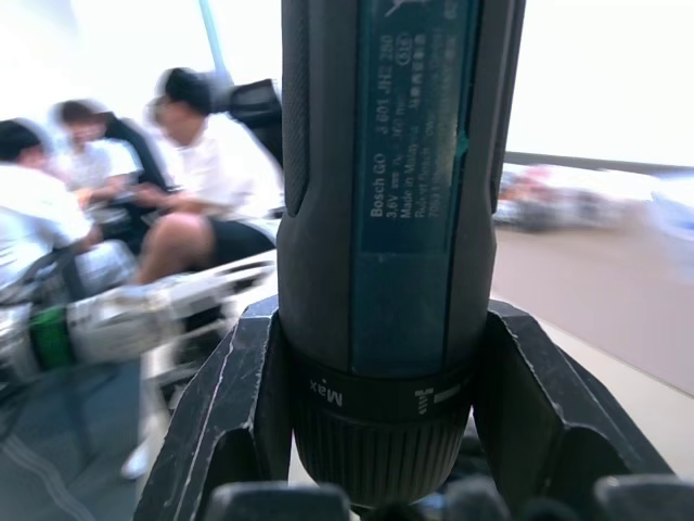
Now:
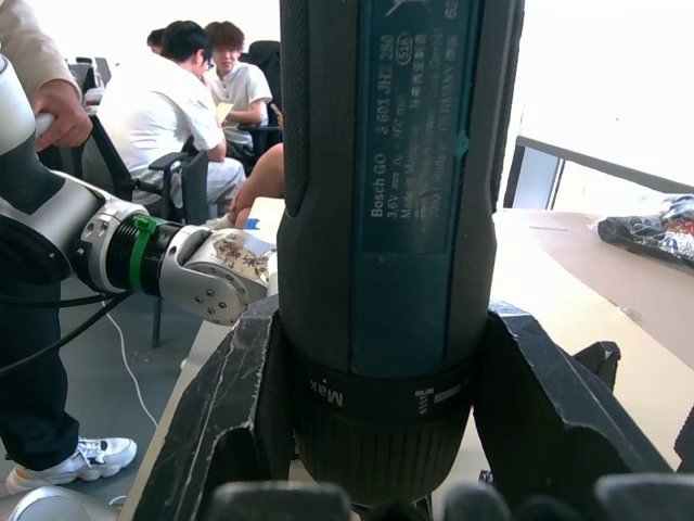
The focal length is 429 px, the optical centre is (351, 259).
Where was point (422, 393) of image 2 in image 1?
on the gripper
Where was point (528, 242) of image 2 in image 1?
hidden
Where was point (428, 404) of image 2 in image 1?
on the gripper
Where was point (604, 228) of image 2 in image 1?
hidden
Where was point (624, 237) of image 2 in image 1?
hidden
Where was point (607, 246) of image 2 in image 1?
hidden
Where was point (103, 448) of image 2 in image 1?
out of view
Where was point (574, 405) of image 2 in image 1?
on the gripper
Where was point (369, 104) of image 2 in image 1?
on the gripper
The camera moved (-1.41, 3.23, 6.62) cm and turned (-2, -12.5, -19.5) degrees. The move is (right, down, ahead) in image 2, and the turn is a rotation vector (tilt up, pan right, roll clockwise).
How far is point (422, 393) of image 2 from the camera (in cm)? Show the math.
Same point in image 1: it moves with the camera, so can't triangulate
Estimated depth: about 7.1 cm
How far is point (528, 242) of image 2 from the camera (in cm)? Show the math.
Same point in image 1: hidden, so can't triangulate
Estimated depth: about 59.5 cm
